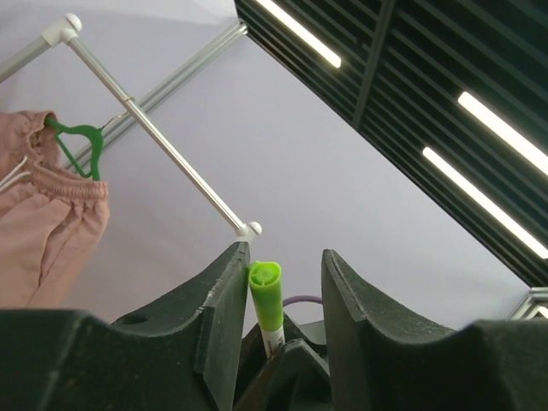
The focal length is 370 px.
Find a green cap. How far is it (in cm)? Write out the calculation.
Location: (265, 271)
Edge pixels: (252, 296), (280, 295)
Size in pixels = √((280 - 252)² + (296 - 295)²) = 28 px
Physical size ≈ 1.0 cm
Distance = focal length × physical size / size in pixels = 370 × 1.0 / 28 = 13.2 cm
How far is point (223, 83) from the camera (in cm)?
100.6
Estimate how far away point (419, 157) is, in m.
2.937
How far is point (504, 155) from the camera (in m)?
2.193
